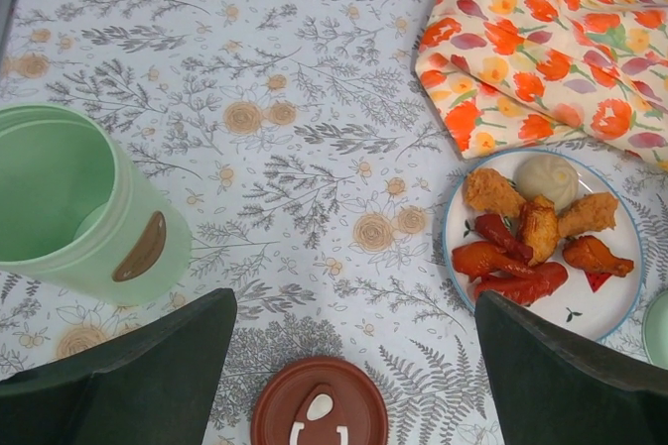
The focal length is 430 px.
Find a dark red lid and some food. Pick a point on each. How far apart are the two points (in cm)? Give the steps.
Dark red lid: at (321, 423), depth ≈ 35.1 cm
Food: at (587, 217), depth ≈ 41.1 cm
Offset in the image plane ≈ 30.6 cm
Depth offset = 41.1 − 35.1 = 6.0 cm
Total distance = √(offset in the image plane² + depth offset²) = √(30.6² + 6.0²) = 31.2 cm
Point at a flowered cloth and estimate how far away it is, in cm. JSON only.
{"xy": [543, 71], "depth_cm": 44.9}
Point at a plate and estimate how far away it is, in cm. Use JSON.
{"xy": [587, 311], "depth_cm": 41.3}
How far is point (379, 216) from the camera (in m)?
0.428
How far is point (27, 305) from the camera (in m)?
0.370
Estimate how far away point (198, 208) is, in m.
0.411
